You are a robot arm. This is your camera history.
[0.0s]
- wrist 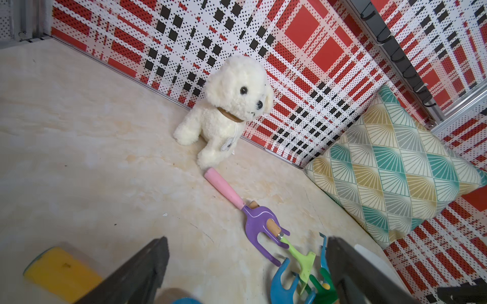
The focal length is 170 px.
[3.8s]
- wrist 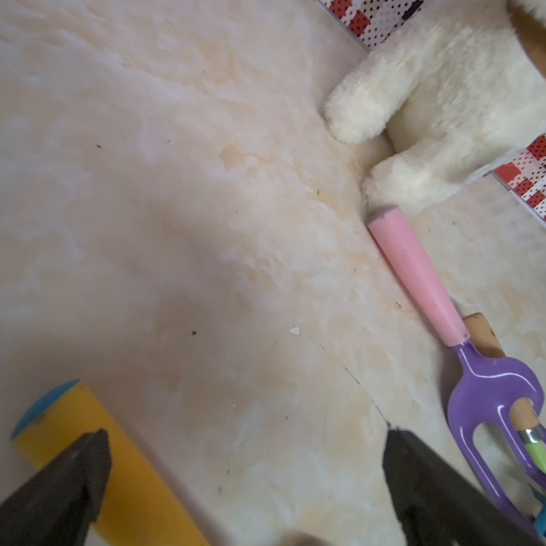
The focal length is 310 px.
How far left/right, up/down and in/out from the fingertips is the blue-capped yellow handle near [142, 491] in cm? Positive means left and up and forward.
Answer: [3.7, -2.7, 0.3]
